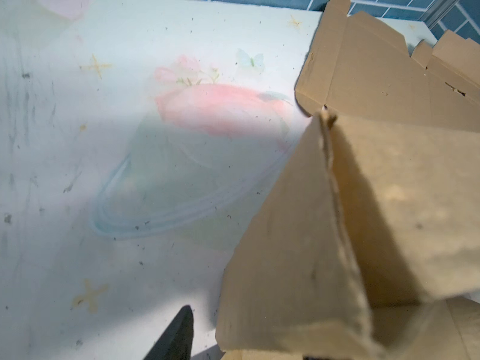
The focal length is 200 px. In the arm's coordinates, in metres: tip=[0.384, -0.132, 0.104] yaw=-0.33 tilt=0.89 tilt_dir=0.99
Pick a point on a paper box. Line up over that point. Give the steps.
Paper box: pixel (450, 185)
Spot straight below the gripper: (210, 301)
Error right in the picture ≈ 0.033 m
Error up in the picture ≈ 0.033 m
Picture right, in the arm's axes = (cos(yaw), sin(yaw)) = (cos(-0.33), sin(-0.33)) = (0.946, -0.324)
Picture up, in the arm's axes = (-sin(yaw), cos(yaw)) = (0.324, 0.946)
Move = error right × picture right + error up × picture up = 0.033 × (0.946, -0.324) + 0.033 × (0.324, 0.946) = (0.042, 0.021) m
Goal = tip + move = (0.384, -0.132) + (0.042, 0.021) = (0.426, -0.111) m
Length of the move = √(0.042² + 0.021²) = 0.047 m
Lined up before the move (within 0.02 m)? 0.047 ≥ 0.02, so no
